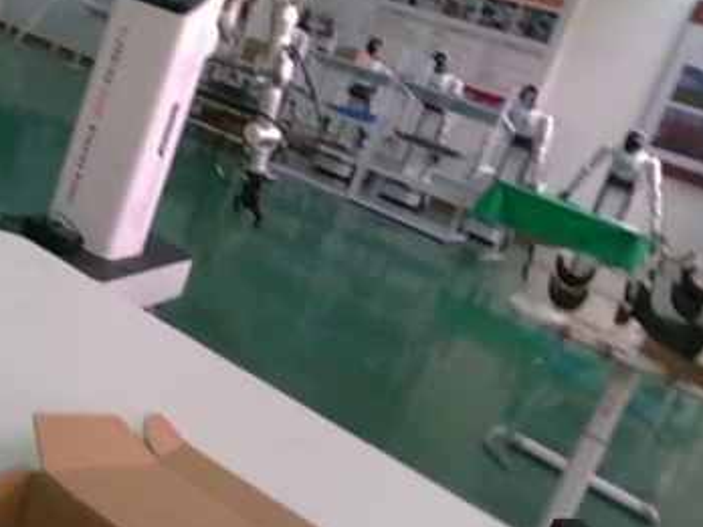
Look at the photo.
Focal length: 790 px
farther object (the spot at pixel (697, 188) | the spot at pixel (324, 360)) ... The spot at pixel (697, 188).
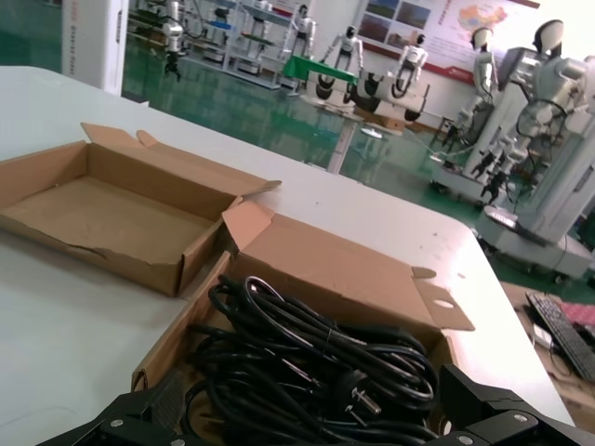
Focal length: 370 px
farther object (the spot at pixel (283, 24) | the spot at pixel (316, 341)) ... The spot at pixel (283, 24).
